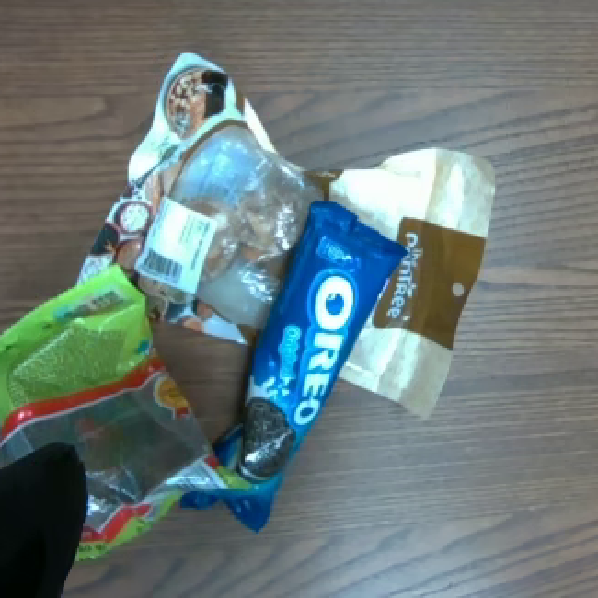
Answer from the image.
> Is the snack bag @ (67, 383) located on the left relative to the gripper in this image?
yep
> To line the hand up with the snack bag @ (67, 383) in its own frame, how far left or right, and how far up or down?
left by 0.169 m; down by 0.118 m
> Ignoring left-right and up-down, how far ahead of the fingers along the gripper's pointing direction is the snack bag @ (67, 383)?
0.181 m
